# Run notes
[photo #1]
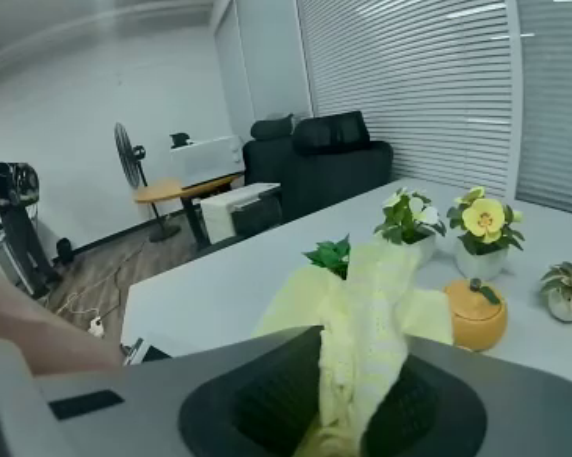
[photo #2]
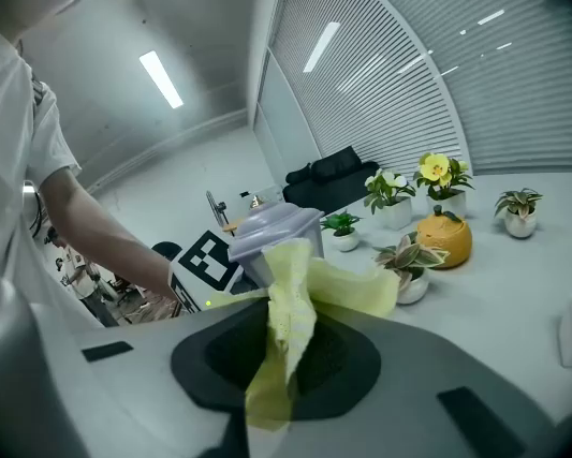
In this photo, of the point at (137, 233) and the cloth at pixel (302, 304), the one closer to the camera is the cloth at pixel (302, 304).
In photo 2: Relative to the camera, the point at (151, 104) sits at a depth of 173.0 cm.
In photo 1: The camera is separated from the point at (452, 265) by 37.2 cm.
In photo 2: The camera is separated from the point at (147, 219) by 310.6 cm.
